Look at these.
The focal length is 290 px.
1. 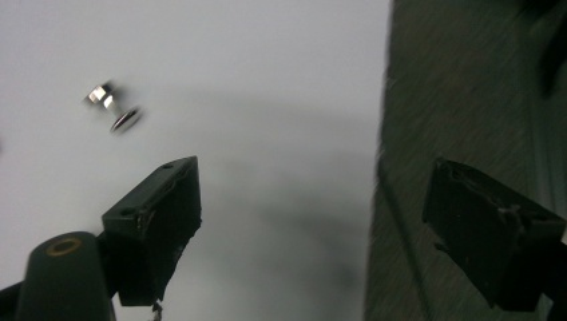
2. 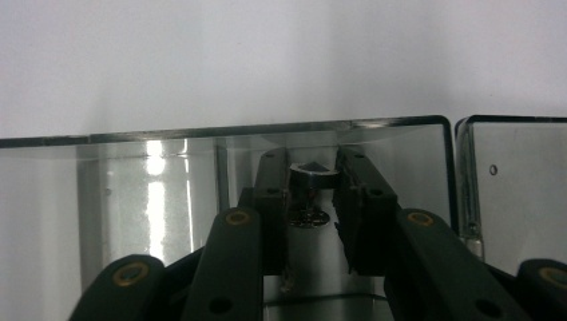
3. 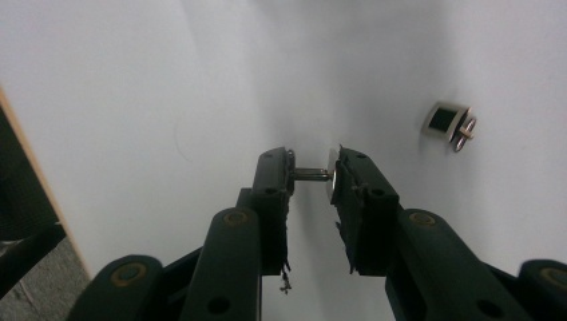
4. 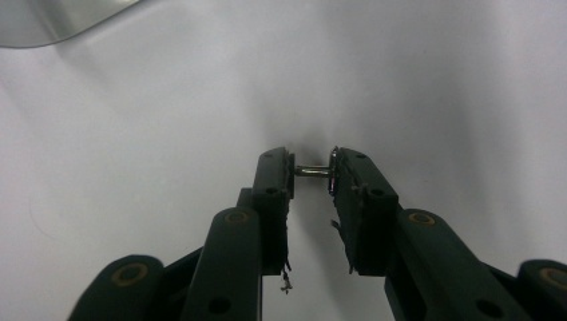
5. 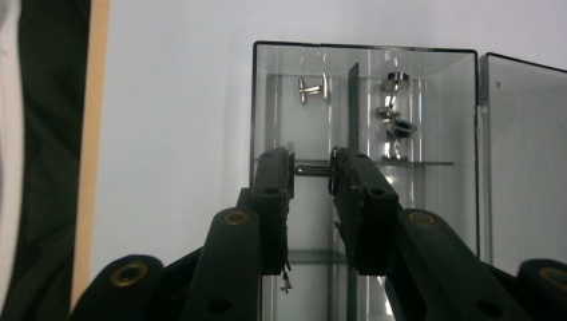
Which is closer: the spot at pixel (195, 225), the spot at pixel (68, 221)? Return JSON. {"value": "spot at pixel (195, 225)"}
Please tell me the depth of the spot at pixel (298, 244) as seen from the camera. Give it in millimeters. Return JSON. {"value_mm": 192}
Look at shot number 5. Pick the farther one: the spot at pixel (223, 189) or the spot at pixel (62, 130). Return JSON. {"value": "spot at pixel (62, 130)"}
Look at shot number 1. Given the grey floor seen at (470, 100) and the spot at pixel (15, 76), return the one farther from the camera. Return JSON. {"value": "grey floor seen at (470, 100)"}
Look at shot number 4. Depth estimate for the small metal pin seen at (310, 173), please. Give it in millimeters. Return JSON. {"value_mm": 108}
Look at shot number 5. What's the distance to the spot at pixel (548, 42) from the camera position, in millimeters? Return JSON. {"value_mm": 206}
